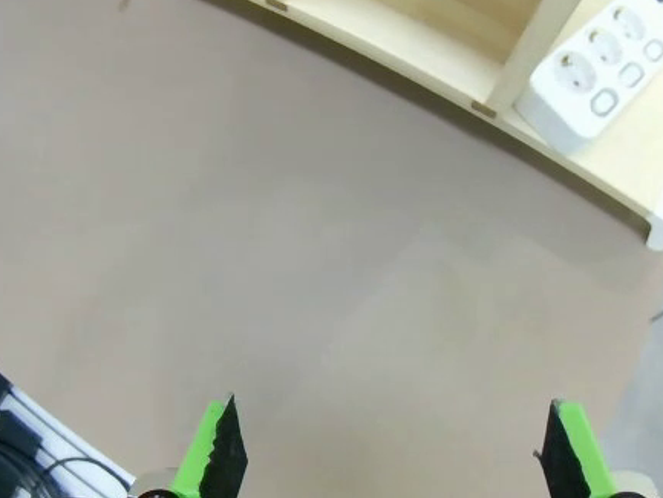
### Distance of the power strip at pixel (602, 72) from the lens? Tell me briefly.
Roughly 15.3 inches.

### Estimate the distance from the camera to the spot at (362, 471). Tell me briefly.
Approximately 16.5 inches.

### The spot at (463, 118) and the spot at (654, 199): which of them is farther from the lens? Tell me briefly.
The spot at (463, 118), it's more distant.

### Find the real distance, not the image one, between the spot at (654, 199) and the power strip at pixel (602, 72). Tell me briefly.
4.5 inches or so.

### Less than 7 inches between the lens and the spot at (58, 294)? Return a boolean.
False

